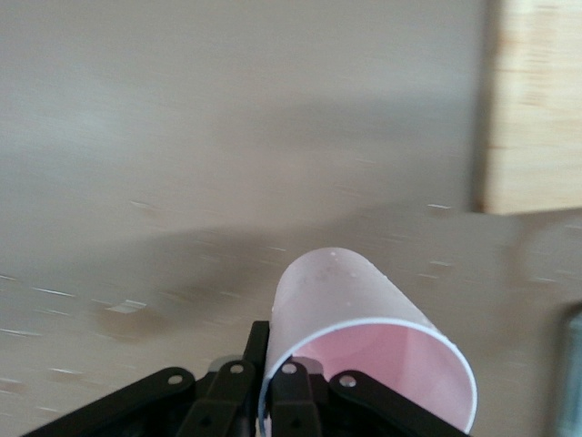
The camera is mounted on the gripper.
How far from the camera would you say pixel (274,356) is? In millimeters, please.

About 125 millimeters

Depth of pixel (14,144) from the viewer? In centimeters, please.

About 23 centimeters

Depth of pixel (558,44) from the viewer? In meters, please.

About 0.26 meters

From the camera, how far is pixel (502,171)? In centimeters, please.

About 28 centimeters

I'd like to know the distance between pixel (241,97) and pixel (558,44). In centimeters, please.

About 24 centimeters

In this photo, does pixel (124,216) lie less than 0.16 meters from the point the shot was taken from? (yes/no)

No

